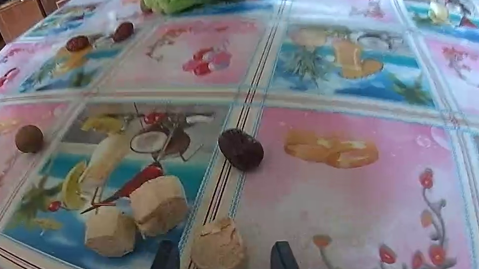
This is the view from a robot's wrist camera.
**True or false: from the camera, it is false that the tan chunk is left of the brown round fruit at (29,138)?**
true

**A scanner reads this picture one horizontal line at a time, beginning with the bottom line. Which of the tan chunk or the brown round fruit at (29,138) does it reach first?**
the tan chunk

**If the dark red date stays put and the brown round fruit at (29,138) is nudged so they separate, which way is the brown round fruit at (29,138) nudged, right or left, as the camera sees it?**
left

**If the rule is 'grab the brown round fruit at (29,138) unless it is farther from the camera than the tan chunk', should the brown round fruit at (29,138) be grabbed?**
no

